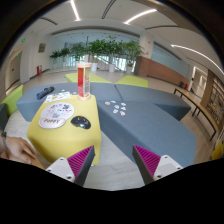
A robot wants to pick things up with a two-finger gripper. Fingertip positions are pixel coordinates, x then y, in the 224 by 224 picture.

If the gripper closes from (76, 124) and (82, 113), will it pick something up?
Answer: No

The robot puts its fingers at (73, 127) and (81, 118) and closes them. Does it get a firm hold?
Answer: Yes

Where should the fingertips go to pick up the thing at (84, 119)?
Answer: [[75, 129], [89, 120]]

